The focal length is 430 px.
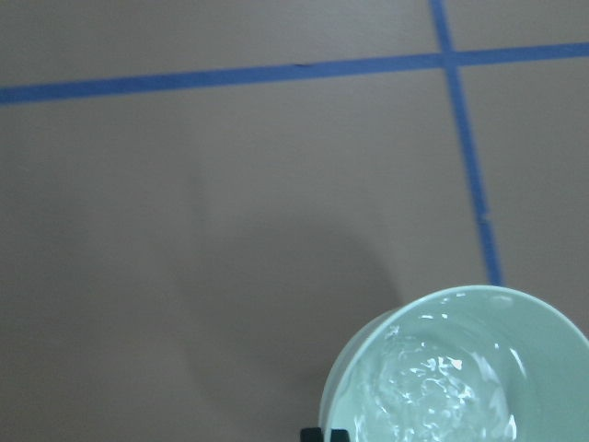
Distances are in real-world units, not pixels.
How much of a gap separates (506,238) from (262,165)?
0.16 metres

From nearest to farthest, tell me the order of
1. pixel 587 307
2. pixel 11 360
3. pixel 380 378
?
1. pixel 380 378
2. pixel 11 360
3. pixel 587 307

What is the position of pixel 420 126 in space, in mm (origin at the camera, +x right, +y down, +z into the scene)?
(80, -61, 273)

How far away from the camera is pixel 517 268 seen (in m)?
0.27

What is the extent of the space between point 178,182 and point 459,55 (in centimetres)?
19.8

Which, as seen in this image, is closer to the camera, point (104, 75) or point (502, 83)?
point (104, 75)

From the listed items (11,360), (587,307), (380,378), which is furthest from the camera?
(587,307)

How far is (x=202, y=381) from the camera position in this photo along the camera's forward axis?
0.25m

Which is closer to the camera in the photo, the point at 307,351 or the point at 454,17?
the point at 307,351

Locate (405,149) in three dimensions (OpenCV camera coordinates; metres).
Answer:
(0.070, -0.046, 0.271)

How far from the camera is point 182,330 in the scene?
0.25 meters

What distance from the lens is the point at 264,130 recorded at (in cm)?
26.2

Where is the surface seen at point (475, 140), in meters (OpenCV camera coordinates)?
(0.117, -0.053, 0.276)

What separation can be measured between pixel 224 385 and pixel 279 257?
8.1cm

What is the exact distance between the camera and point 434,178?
27.1cm

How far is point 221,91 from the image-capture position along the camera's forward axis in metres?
0.26

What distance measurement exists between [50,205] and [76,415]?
0.12m

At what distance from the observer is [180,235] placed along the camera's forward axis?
0.827ft

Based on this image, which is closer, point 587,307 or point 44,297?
point 44,297

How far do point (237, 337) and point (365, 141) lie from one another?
143 mm

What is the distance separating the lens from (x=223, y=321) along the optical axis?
251 millimetres

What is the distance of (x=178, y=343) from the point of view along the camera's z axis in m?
0.25

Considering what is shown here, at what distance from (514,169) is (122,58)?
25.5cm
